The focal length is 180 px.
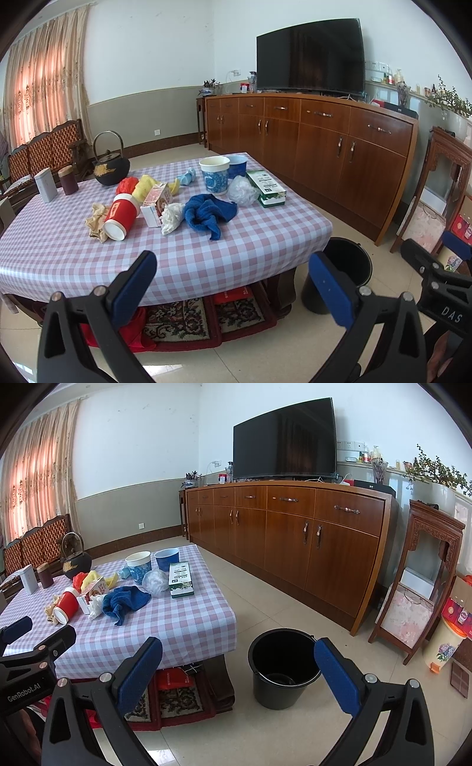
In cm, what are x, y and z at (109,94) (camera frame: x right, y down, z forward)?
(-174.1, -153.1, 180.3)

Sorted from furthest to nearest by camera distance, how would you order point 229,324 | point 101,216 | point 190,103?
1. point 190,103
2. point 229,324
3. point 101,216

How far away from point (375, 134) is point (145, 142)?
109.73 inches

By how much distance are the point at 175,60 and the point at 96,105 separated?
136.1cm

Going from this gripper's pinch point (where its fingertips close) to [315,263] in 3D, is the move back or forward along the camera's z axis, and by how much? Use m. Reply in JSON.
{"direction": "back", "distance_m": 0.033}

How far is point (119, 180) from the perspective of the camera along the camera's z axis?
554mm

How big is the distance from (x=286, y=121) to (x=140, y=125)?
2136 mm

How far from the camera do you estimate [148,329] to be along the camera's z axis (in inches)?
16.89

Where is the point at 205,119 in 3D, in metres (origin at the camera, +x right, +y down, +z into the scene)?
(-0.347, -1.145, 2.316)

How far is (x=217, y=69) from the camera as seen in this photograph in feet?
7.783

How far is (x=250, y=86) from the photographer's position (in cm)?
180.6

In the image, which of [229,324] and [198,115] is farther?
[198,115]

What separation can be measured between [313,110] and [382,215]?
77.8cm

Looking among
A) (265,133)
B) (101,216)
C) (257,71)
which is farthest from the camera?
(257,71)

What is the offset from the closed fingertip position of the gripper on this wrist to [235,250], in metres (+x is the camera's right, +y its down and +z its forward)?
(0.008, 0.049, 0.163)

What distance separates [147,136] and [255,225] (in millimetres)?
2681

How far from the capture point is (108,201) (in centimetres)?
45.1

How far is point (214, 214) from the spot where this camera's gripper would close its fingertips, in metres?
0.208

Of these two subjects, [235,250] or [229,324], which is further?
[229,324]

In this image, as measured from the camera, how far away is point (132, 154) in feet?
7.946

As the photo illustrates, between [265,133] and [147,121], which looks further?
[147,121]

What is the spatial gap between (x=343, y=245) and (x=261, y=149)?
1172mm

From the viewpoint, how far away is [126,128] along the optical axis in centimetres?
219.6

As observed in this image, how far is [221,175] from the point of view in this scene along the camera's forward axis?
0.421m

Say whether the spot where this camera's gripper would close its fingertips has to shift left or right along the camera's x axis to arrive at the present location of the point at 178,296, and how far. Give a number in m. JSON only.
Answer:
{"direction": "left", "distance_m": 0.094}

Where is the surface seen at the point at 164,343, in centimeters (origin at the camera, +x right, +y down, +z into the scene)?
(-20.4, 43.7, 39.7)

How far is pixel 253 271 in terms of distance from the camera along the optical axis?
0.305 meters
